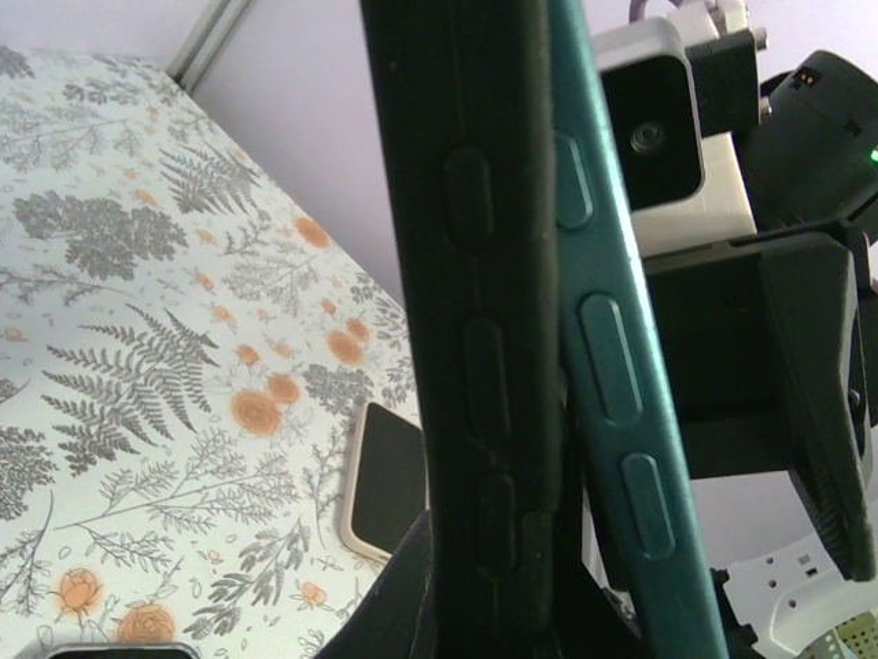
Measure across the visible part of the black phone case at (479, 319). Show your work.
Actual span ≈ 1.2 cm
Edges: (409, 324), (557, 315)
Apparent span = √((557 − 409)² + (324 − 315)²) = 148 px
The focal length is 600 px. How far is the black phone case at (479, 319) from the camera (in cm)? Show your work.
Depth = focal length × actual span / apparent span = 600 × 1.2 / 148 = 4.9 cm
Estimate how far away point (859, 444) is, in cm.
15.2
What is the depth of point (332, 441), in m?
0.49
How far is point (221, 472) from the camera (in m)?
0.40
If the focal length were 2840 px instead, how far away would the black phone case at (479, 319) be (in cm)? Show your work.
Depth = focal length × actual span / apparent span = 2840 × 1.2 / 148 = 23.0 cm
